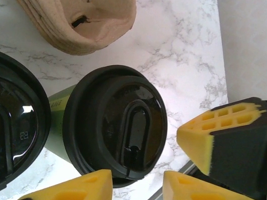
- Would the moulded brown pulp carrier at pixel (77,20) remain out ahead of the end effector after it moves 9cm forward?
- yep
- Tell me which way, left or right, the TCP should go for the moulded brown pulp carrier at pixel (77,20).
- left
